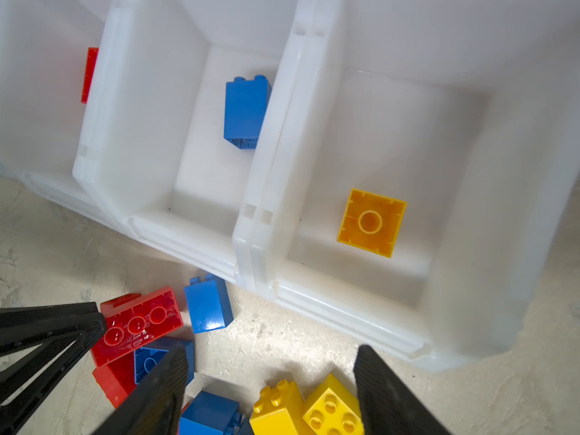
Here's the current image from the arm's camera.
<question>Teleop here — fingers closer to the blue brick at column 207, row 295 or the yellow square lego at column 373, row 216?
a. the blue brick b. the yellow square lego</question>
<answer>b</answer>
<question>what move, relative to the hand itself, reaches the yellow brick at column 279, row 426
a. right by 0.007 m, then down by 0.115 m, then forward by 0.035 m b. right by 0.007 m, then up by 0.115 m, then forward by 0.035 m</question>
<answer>a</answer>
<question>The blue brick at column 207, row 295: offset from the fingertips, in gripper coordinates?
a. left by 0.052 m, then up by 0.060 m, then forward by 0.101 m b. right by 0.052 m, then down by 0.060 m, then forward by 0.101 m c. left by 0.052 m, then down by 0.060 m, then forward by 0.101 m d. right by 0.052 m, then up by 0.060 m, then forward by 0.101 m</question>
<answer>c</answer>
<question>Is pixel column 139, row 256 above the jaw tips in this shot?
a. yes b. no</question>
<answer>a</answer>
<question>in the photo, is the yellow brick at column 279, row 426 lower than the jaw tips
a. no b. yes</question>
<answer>b</answer>
